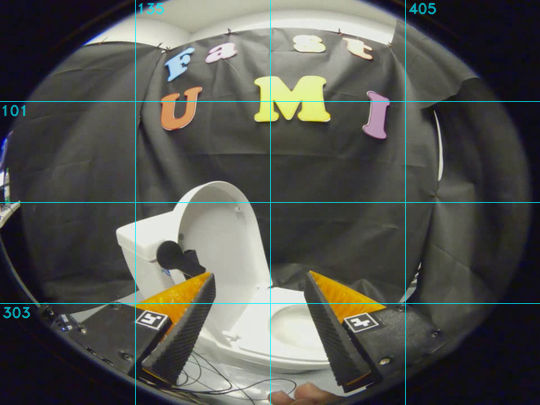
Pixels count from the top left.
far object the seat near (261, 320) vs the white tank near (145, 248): The seat.
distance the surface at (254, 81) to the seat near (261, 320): 125.0 cm.
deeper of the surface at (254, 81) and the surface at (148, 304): The surface at (254, 81).
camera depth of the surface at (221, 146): 97.9 cm.
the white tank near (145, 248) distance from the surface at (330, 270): 112.5 cm.
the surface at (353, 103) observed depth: 75.1 cm.
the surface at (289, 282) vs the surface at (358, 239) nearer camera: The surface at (358, 239).
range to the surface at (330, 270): 107.6 cm.
